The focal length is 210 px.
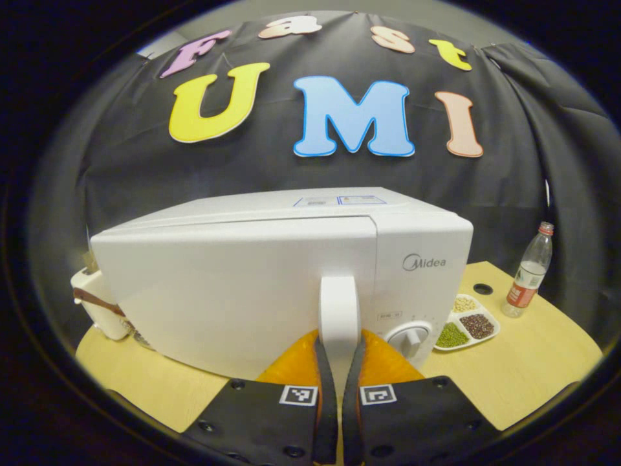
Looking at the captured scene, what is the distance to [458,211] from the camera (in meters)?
0.528

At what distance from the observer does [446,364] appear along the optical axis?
21.3 centimetres

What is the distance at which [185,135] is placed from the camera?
50.2 cm

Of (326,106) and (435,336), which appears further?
(326,106)

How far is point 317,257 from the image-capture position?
5.40 inches

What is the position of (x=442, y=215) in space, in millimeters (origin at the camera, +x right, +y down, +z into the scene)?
(100, -16, 134)

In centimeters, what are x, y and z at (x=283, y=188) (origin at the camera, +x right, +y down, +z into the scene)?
(-8.0, -14.7, 58.1)

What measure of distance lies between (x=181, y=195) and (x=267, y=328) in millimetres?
594

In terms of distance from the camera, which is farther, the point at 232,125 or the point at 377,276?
the point at 232,125

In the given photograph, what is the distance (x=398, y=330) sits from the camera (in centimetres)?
14.9

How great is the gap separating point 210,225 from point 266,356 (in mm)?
156

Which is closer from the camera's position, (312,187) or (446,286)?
(446,286)

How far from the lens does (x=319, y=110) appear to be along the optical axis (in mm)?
505

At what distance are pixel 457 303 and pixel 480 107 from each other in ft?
2.678

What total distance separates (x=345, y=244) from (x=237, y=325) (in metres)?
0.133

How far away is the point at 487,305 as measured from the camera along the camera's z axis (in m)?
0.314

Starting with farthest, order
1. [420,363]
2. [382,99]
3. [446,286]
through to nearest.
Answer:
[382,99], [420,363], [446,286]

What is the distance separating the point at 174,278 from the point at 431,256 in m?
0.213

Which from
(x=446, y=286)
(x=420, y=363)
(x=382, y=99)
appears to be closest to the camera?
(x=446, y=286)

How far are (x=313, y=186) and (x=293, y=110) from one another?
0.902 feet

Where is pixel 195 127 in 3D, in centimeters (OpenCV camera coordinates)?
(-37.9, -37.2, 49.8)

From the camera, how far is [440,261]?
0.421 feet

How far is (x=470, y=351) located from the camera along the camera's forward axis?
8.61 inches
